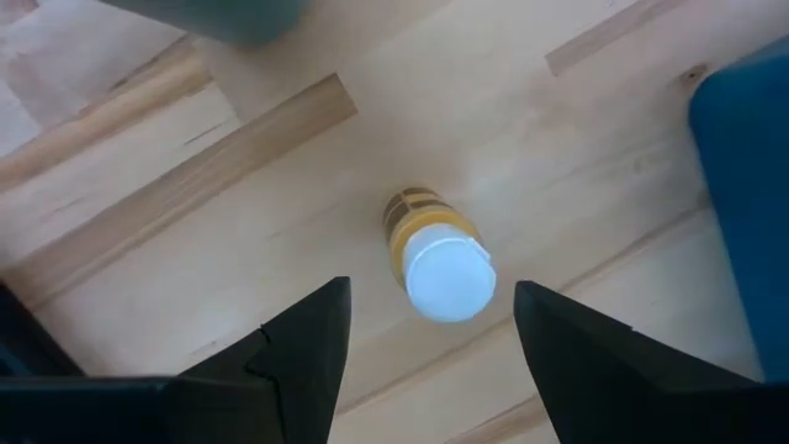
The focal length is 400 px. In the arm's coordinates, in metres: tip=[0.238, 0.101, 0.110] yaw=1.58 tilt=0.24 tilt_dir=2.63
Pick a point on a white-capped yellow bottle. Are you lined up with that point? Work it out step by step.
White-capped yellow bottle: pixel (441, 267)
Where the gripper would land: (428, 286)
Offset right in the image ≈ 0.004 m
Offset up in the image ≈ 0.006 m
Image right, in the arm's axes = (cos(yaw), sin(yaw)) = (cos(1.58), sin(1.58)) = (-0.009, 1.000)
Image up, in the arm's axes = (-sin(yaw), cos(yaw)) = (-1.000, -0.009)
Move = offset right × image right + offset up × image up = 0.004 × (-0.009, 1.000) + 0.006 × (-1.000, -0.009) = (-0.006, 0.004) m
Goal = tip + move = (0.238, 0.101) + (-0.006, 0.004) = (0.232, 0.105) m
Length of the move = √((-0.006)² + 0.004²) = 0.007 m
Lined up (within 0.02 m)? 0.007 < 0.02, so yes
